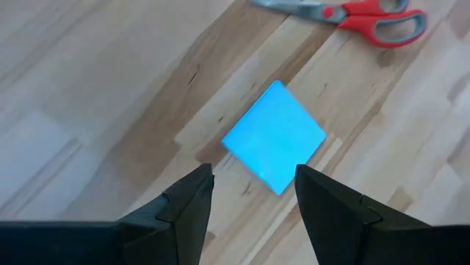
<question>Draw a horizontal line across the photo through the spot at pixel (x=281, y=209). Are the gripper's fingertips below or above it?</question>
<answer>above</answer>
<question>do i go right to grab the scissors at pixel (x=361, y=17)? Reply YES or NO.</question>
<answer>YES</answer>
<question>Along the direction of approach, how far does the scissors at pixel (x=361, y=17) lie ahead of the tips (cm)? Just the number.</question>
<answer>17.3</answer>
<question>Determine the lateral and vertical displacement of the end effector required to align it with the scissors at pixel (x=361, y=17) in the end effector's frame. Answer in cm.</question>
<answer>right 11.8; up 8.6</answer>
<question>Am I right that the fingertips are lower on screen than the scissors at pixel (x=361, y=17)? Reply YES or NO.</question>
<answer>YES</answer>
